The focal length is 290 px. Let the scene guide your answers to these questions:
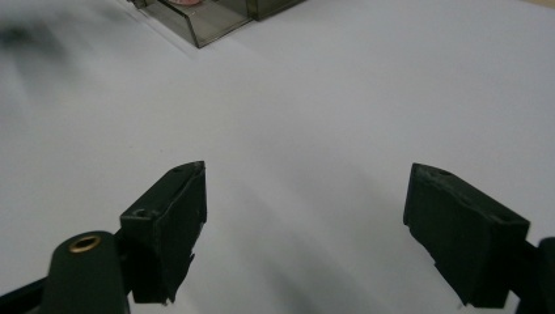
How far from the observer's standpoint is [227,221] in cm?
15.1

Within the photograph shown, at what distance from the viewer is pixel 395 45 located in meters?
0.244

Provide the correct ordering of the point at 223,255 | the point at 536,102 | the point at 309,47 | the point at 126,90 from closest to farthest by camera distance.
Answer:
the point at 223,255, the point at 536,102, the point at 126,90, the point at 309,47

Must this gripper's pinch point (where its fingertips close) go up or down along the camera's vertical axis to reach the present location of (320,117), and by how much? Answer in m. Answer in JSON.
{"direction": "up", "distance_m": 0.034}

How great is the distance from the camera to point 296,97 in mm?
210

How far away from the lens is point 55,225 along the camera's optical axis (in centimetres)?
15.7

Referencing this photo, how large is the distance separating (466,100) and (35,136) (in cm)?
30.7

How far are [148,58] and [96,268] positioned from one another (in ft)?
0.815

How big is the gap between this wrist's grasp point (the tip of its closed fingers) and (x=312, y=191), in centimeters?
4.9

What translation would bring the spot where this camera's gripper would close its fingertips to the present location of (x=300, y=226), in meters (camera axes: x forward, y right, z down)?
(0.034, 0.003, 0.030)

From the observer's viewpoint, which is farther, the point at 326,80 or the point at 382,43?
the point at 382,43

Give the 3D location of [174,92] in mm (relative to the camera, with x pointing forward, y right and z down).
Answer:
(224, -81, -51)

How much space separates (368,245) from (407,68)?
0.499 ft

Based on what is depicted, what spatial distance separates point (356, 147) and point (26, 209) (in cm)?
19.9

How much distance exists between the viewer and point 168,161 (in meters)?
0.180

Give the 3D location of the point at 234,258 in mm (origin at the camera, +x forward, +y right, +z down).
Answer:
(138, -20, 50)

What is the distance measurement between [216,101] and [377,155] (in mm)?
121

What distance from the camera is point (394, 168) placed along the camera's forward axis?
0.540 feet

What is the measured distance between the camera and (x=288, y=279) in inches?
5.14

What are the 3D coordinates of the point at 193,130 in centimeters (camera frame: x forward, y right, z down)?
(19.6, -5.8, -1.8)

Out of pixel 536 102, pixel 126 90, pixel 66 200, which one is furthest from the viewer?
pixel 126 90

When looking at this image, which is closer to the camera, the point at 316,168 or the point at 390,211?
the point at 390,211

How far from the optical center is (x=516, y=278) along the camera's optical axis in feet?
0.214

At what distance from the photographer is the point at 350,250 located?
0.137m

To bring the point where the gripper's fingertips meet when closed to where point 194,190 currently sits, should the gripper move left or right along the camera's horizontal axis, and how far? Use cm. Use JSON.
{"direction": "left", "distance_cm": 3.4}

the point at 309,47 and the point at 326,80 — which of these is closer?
the point at 326,80

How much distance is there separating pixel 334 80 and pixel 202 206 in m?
0.162
